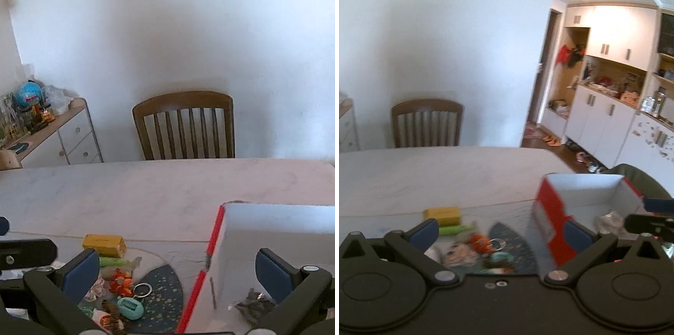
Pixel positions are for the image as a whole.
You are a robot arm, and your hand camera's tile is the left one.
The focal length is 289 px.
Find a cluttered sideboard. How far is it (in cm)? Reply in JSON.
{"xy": [57, 134], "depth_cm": 116.0}
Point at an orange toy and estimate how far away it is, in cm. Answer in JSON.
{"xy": [121, 279], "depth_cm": 41.1}
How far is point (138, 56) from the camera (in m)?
1.25
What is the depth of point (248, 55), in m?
1.17
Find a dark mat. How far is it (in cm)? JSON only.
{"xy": [165, 291], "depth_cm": 40.5}
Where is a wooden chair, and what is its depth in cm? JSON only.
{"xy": [180, 127], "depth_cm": 131.0}
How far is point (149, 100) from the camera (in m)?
1.23
